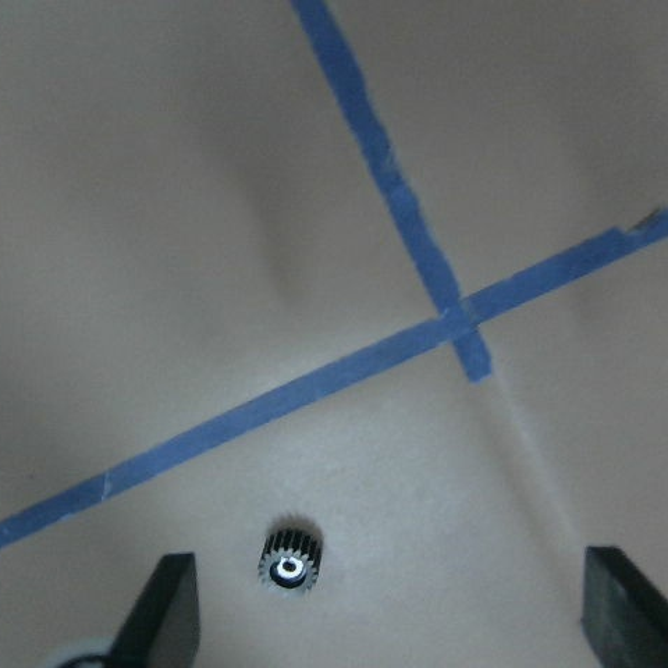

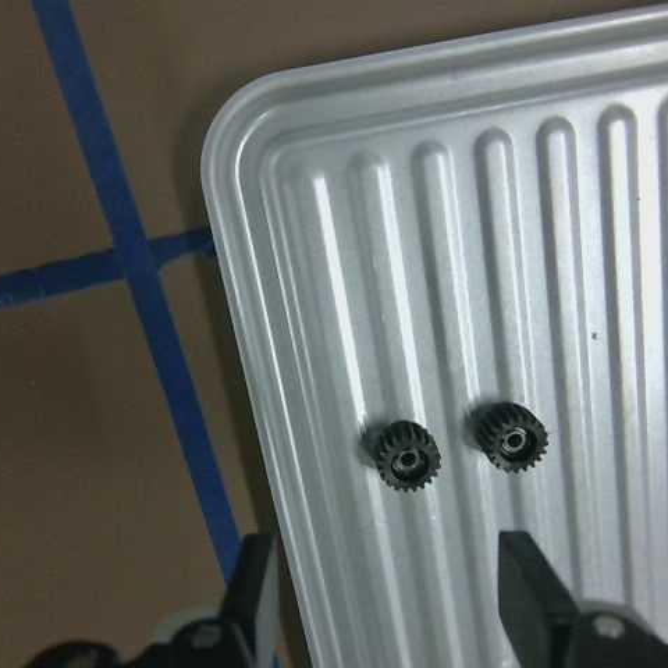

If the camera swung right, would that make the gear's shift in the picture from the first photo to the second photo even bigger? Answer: no
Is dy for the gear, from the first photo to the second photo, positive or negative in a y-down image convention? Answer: negative
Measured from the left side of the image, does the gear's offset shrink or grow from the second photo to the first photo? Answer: shrink
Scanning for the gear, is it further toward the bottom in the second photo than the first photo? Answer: no
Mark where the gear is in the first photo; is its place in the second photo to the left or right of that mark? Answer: right
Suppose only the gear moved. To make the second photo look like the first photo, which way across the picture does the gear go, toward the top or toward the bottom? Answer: toward the bottom
